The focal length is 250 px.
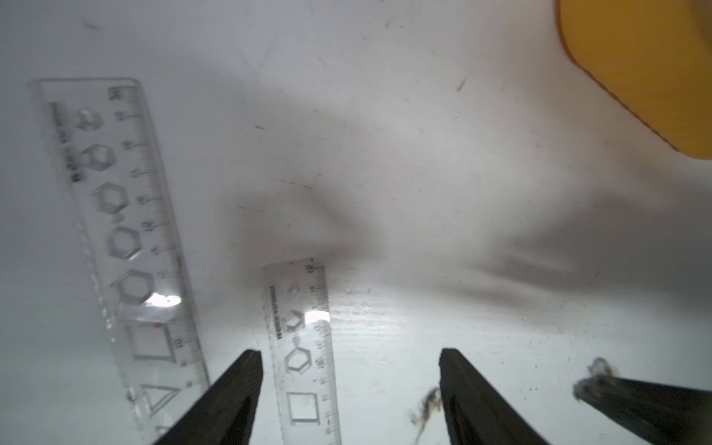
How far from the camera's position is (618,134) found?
18.8 cm

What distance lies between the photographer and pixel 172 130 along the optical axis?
10.2 centimetres

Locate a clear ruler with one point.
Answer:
[301, 346]

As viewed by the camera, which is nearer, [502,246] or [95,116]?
[95,116]

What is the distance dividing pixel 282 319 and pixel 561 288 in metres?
0.205

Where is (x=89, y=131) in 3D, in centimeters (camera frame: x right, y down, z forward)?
(-9.9, -3.0, 9.4)

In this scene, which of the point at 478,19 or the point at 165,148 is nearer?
the point at 165,148

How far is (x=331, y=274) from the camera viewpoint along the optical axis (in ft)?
0.430

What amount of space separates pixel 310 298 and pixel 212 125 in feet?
0.288

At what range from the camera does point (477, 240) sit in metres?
0.157

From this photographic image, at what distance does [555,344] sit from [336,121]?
0.752 feet

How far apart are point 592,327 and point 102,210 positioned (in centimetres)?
33.2

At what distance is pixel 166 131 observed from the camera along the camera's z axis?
0.101 meters

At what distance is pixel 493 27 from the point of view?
14.1cm

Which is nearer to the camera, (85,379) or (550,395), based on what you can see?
(85,379)

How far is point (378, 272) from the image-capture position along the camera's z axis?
13.9cm

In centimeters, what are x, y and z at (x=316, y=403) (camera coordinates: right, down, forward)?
(-2.0, 9.6, 13.8)

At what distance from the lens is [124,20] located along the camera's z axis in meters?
0.093
